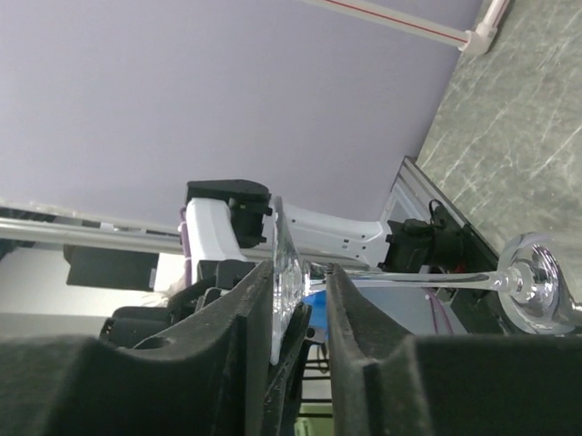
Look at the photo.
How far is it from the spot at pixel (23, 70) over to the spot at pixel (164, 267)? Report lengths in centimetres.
54.1 cm
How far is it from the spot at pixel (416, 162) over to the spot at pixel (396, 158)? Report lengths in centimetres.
4.3 cm
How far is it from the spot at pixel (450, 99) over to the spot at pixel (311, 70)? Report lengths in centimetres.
27.7 cm
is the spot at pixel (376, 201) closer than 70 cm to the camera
nope
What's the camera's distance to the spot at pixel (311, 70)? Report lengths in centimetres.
76.2 cm
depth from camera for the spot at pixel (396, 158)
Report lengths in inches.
34.7 in
